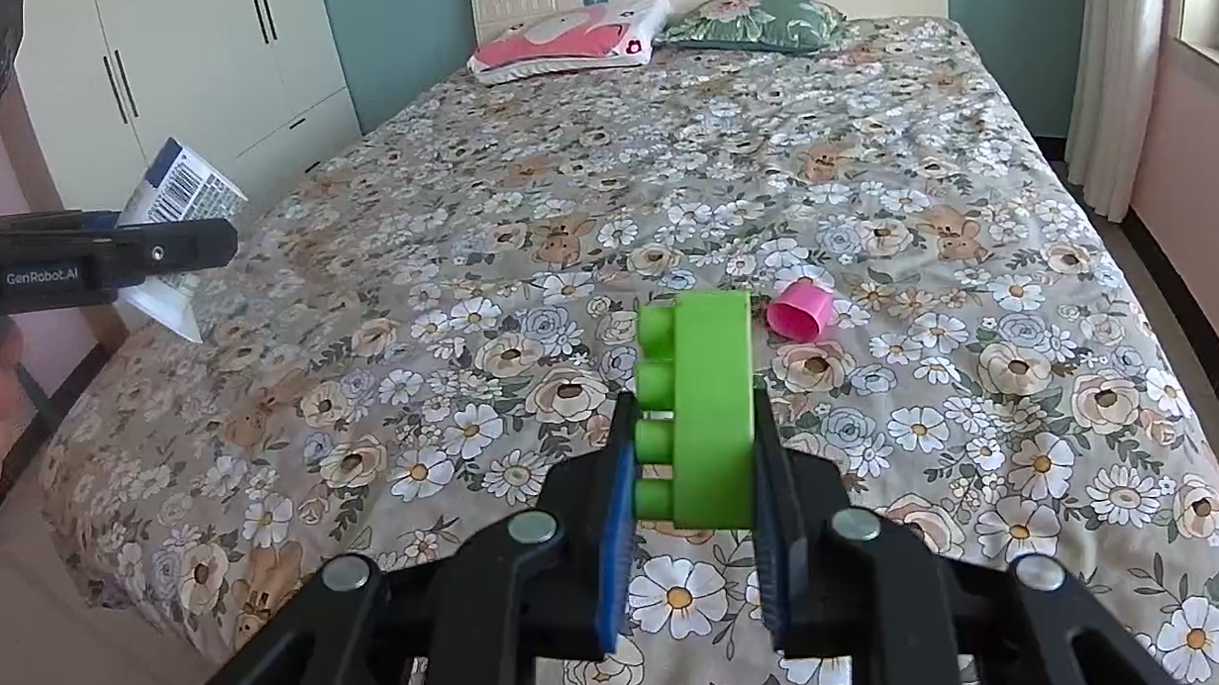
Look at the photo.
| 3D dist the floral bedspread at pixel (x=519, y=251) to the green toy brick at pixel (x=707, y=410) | 0.90 metres. |
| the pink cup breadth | 0.08 metres. |
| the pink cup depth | 0.70 metres. |
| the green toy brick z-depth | 0.11 metres. |
